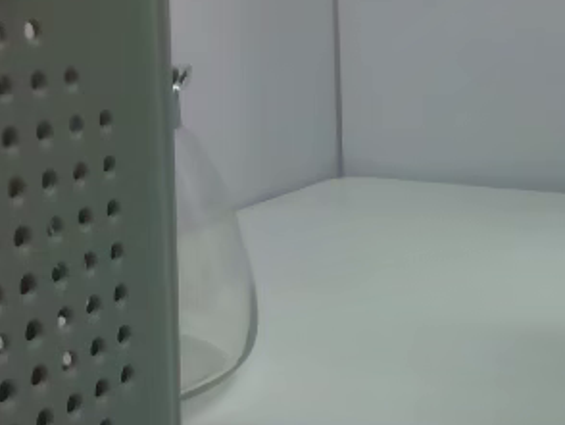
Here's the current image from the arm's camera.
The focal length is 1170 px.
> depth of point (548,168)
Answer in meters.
0.773 meters
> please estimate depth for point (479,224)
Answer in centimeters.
67.4 centimeters
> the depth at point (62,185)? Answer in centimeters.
25.8 centimeters
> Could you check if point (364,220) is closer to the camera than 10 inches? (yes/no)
No
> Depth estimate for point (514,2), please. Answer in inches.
30.0 inches
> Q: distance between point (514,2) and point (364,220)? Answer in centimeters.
18.2 centimeters
